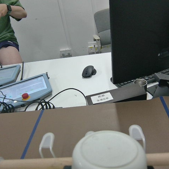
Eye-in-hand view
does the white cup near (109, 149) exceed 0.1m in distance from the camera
yes
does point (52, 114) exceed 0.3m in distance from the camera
yes
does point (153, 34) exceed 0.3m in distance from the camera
yes
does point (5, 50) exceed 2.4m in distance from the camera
no
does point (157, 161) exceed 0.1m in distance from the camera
yes
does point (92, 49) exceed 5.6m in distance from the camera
no
